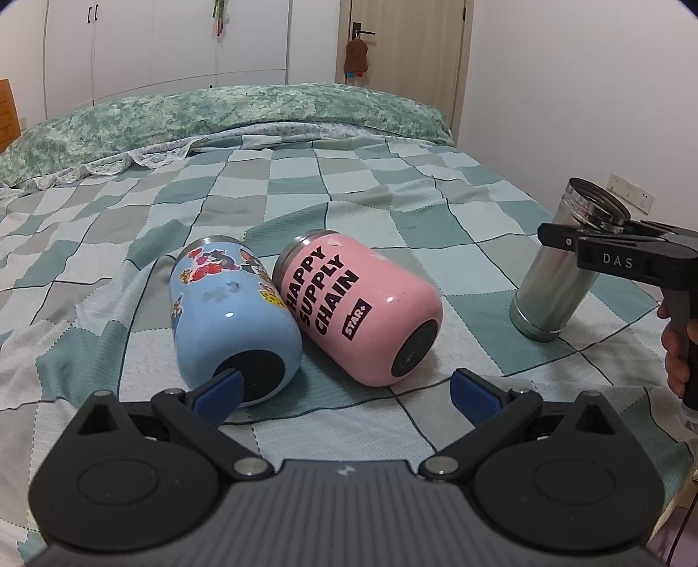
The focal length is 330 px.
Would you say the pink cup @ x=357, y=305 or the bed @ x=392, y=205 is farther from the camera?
the bed
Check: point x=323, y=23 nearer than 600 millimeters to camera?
no
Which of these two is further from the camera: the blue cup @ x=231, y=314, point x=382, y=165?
point x=382, y=165
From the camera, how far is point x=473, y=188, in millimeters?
546 millimeters
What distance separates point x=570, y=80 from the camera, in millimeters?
1105 millimeters
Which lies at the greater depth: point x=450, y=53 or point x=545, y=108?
point x=450, y=53
